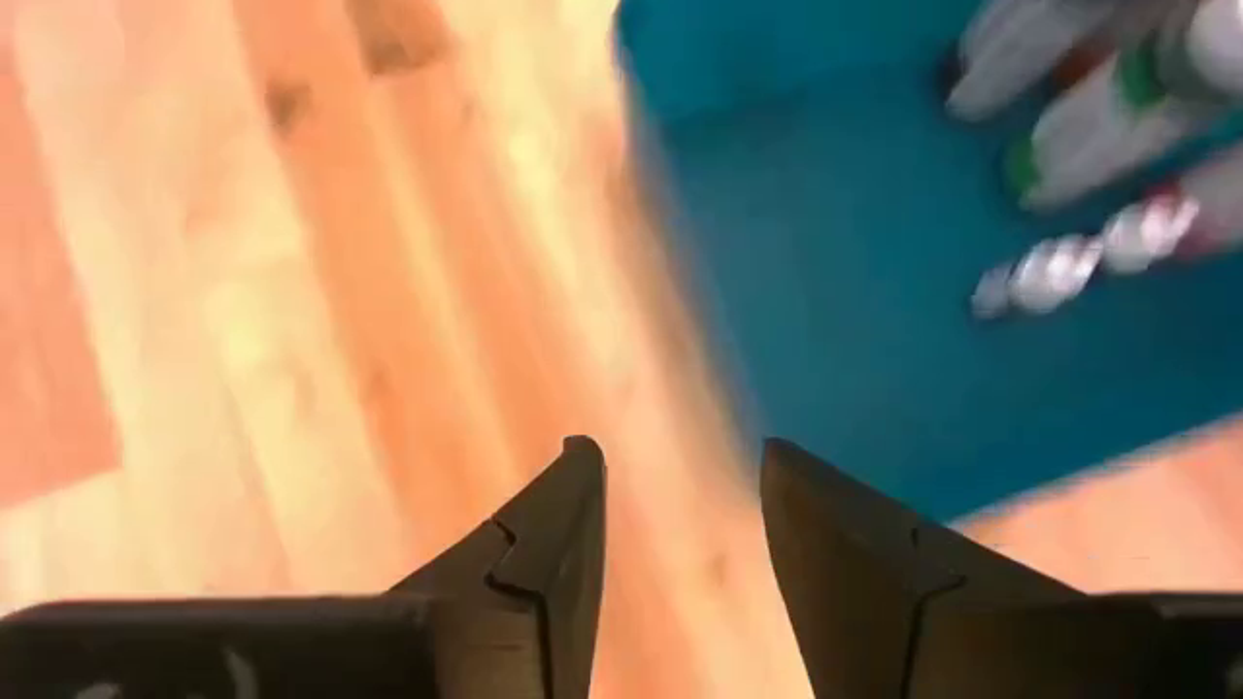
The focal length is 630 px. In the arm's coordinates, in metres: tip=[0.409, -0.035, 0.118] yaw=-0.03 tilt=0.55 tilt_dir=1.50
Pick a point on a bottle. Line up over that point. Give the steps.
Bottle: at (1162, 88)
Spot straight below the gripper: (642, 466)
Offset right in the image ≈ 0.154 m
Offset up in the image ≈ 0.113 m
Image right, in the arm's axes = (cos(yaw), sin(yaw)) = (cos(-0.03), sin(-0.03)) = (1.000, -0.030)
Image up, in the arm's axes = (-sin(yaw), cos(yaw)) = (0.030, 1.000)
Move = offset right × image right + offset up × image up = 0.154 × (1.000, -0.030) + 0.113 × (0.030, 1.000) = (0.157, 0.108) m
Target = tip + move = (0.409, -0.035) + (0.157, 0.108) = (0.566, 0.073) m
Distance to move = √(0.157² + 0.108²) = 0.191 m
Lined up to begin with (within 0.02 m)? 0.191 ≥ 0.02, so no
